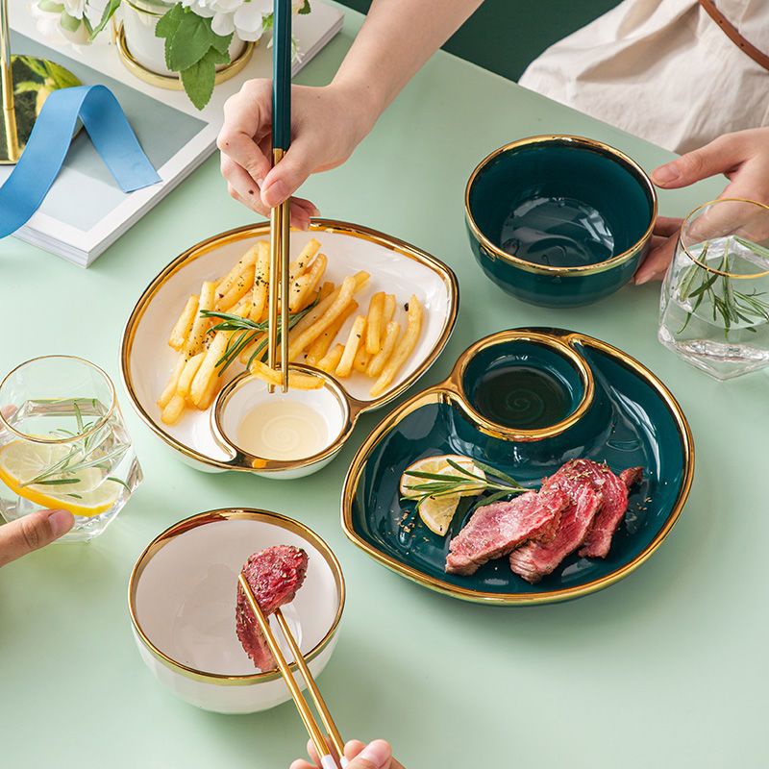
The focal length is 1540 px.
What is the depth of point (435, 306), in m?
0.95
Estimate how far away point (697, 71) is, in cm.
114.6
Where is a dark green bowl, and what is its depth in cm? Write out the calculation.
Position in the image: (558, 218)
Edges: (464, 210), (653, 224)
Size in the image = √((653 - 464)² + (224 - 210)²) = 190 px
True size ≈ 12.1 cm
Distance from the camera = focal length × true size / size in the image = 1540 × 12.1 / 190 = 98.1 cm
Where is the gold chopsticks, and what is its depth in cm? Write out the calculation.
Position in the image: (279, 285)
Edges: (271, 391), (281, 149)
Size in the image = √((281 - 271)² + (391 - 149)²) = 242 px
True size ≈ 13.7 cm
Distance from the camera = focal length × true size / size in the image = 1540 × 13.7 / 242 = 87.2 cm
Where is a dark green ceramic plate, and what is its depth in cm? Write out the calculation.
Position in the image: (596, 435)
Edges: (342, 519), (691, 441)
Size in the image = √((691 - 342)² + (519 - 441)²) = 358 px
True size ≈ 20.5 cm
Distance from the camera = focal length × true size / size in the image = 1540 × 20.5 / 358 = 88.2 cm
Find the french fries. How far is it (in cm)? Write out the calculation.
Position in the image: (306, 336)
Edges: (169, 344), (423, 313)
Size in the image = √((423 - 169)² + (344 - 313)²) = 256 px
True size ≈ 15.3 cm
Distance from the camera = focal length × true size / size in the image = 1540 × 15.3 / 256 = 92.0 cm
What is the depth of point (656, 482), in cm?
88.1
